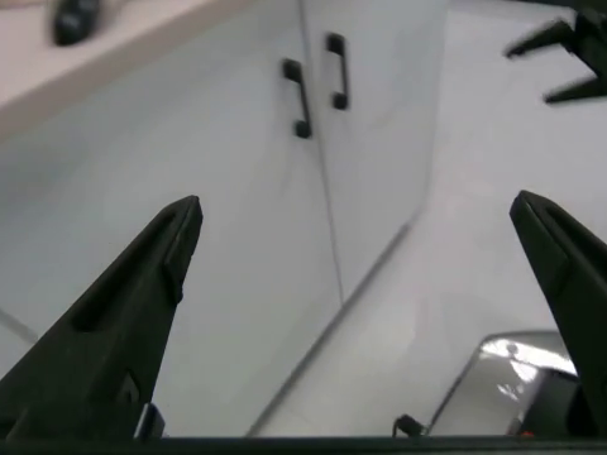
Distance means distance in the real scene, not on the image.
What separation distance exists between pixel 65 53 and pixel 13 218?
12.9cm

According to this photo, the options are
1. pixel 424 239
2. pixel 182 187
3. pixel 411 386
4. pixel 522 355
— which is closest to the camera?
pixel 182 187

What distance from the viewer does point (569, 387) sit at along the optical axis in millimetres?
580

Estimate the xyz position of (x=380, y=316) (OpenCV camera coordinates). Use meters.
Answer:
(0.185, 0.217, 0.994)

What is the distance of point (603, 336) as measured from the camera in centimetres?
8.3

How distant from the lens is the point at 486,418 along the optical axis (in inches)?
23.61

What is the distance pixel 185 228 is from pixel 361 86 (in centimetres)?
55.9

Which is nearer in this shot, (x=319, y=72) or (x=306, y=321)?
(x=319, y=72)

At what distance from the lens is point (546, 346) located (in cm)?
61.4

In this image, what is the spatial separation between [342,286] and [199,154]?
0.482m

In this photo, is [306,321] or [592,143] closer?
[306,321]

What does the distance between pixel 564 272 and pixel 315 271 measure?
0.623 m

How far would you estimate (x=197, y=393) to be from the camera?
569mm

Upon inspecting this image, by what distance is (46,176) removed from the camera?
0.320 meters

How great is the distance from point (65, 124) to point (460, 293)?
922mm

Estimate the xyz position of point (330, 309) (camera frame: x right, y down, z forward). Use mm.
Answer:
(54, 164, 828)

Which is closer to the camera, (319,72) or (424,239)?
(319,72)

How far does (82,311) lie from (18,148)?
0.268 m

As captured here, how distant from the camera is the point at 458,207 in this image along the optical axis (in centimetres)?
119.9

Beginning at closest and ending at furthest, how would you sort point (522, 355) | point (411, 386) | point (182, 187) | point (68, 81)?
point (68, 81) < point (182, 187) < point (522, 355) < point (411, 386)

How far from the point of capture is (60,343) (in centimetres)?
7.9

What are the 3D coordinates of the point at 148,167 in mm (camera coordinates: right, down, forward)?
(-141, -54, 387)

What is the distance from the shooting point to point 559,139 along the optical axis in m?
1.331
